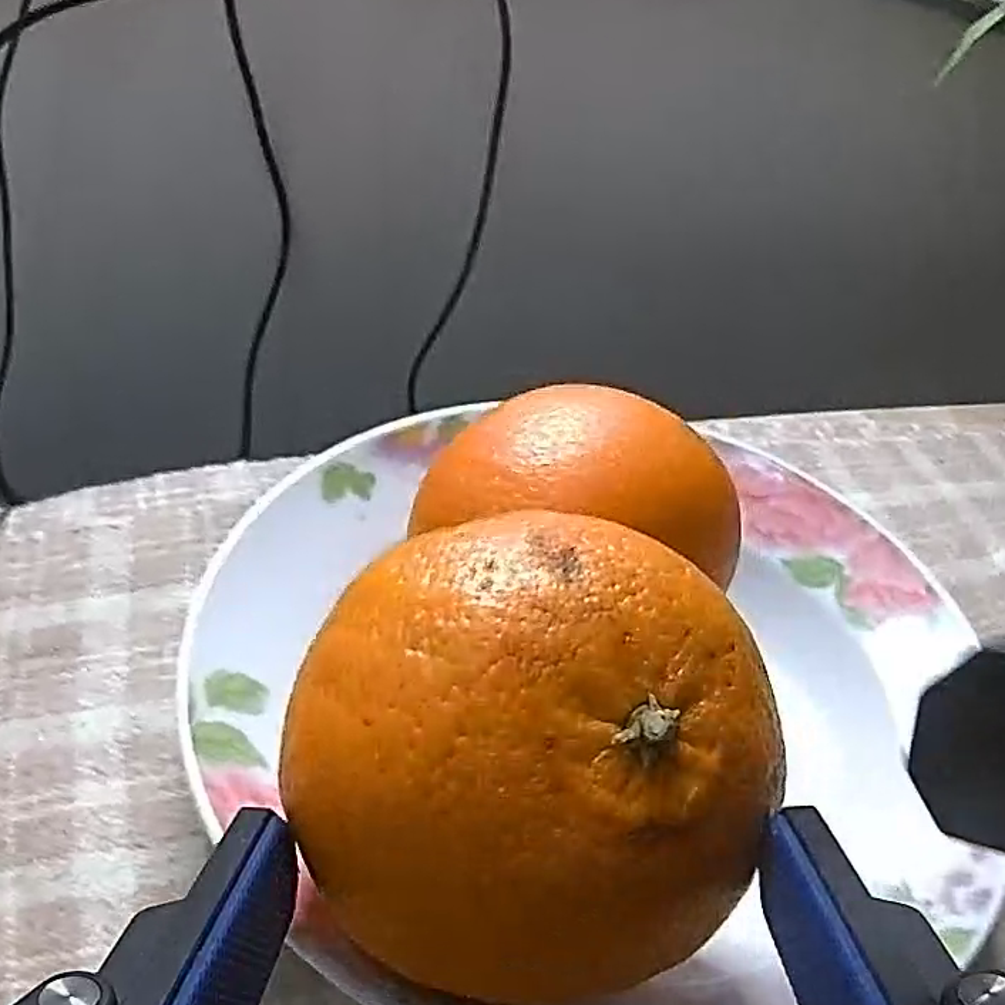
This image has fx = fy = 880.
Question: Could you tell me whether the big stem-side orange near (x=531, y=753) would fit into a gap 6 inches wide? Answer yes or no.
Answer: yes

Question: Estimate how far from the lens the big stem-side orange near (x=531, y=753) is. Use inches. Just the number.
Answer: 3.9

